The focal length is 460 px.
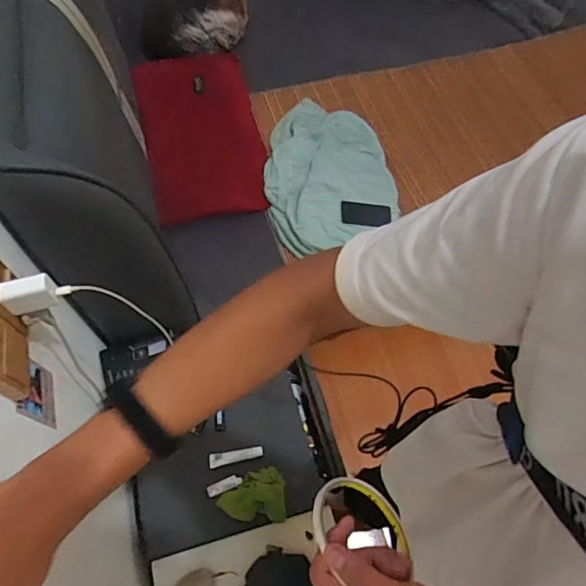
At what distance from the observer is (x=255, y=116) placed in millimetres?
1748

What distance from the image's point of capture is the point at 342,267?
346 mm

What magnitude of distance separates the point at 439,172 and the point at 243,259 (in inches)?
33.49

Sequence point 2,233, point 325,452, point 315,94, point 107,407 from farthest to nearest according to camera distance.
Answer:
point 315,94 → point 325,452 → point 2,233 → point 107,407

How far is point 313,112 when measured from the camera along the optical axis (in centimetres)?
172.3

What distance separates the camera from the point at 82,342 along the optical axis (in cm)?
110.4

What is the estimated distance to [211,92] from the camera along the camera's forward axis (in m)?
1.65

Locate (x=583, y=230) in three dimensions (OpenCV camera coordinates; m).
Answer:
(0.135, -0.029, 0.217)

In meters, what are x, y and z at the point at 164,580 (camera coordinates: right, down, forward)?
(-0.266, 0.596, 0.965)

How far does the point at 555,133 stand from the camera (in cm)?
24.7

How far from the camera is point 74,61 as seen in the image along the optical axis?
41.89 inches

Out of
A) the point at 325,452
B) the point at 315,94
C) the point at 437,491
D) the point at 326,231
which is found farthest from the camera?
the point at 315,94

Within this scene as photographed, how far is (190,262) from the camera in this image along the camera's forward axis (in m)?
1.32

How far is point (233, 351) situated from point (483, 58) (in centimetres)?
196.4

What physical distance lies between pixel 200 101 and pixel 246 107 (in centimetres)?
18.2

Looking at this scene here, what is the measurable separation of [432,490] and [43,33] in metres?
1.14

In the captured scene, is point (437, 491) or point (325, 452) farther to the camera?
point (325, 452)

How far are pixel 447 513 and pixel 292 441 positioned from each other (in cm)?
75.1

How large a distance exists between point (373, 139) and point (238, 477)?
1.20 m

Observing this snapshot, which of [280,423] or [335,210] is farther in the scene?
[335,210]

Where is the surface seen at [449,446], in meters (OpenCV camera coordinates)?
(0.168, 0.164, 0.497)

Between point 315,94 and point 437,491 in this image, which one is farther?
point 315,94

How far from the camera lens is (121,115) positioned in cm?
122.2
